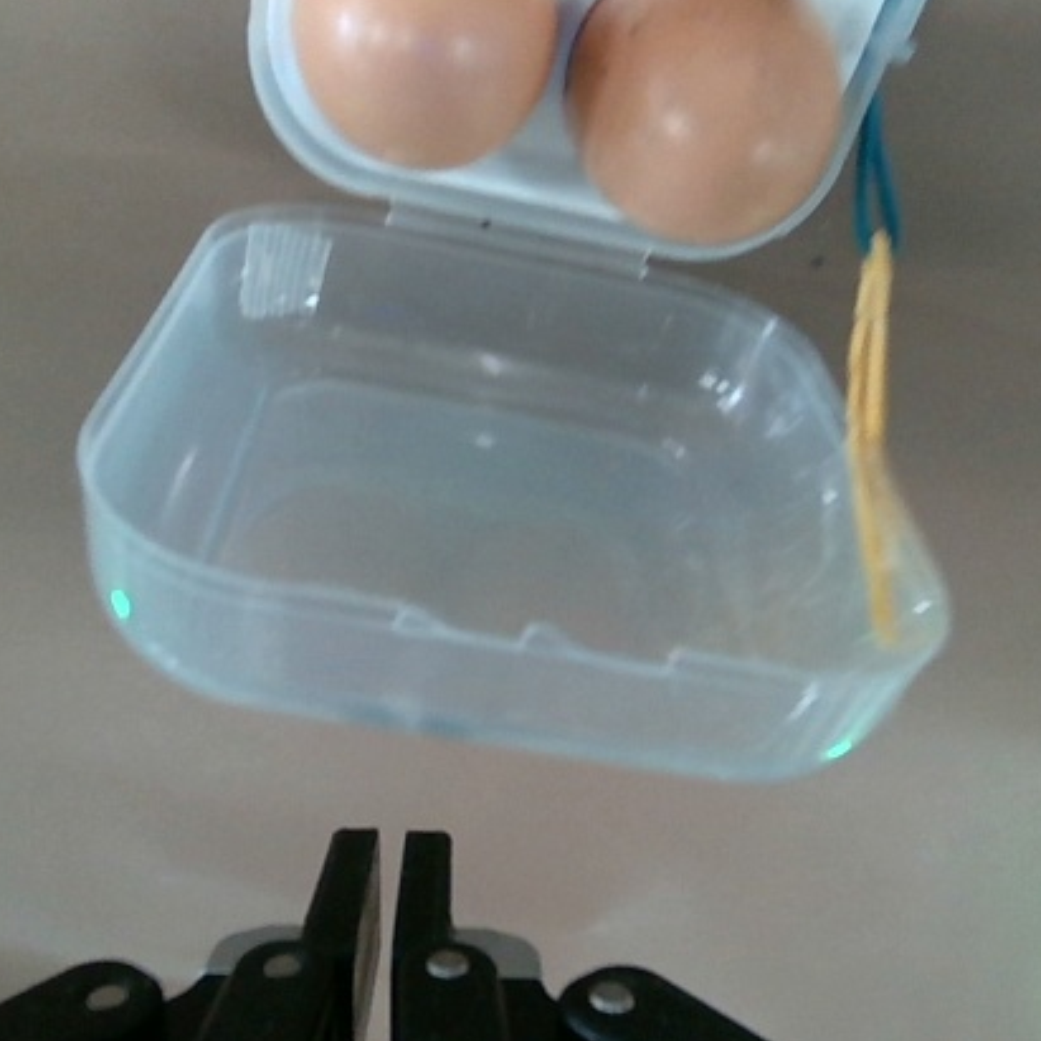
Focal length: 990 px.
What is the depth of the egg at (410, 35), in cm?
15.4
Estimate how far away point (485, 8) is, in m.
0.14
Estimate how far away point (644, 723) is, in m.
0.11
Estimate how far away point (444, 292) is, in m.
0.19
